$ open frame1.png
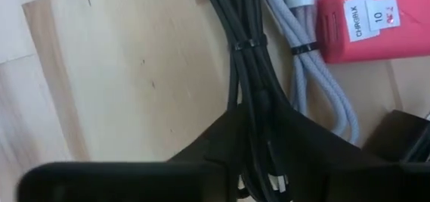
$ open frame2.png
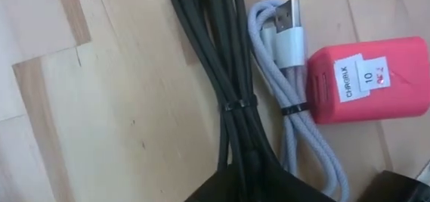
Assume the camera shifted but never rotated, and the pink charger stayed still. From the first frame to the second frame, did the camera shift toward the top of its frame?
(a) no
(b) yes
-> (b)
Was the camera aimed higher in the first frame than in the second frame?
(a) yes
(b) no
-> (b)
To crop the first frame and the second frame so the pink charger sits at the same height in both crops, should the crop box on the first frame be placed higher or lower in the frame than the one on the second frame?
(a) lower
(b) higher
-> (b)
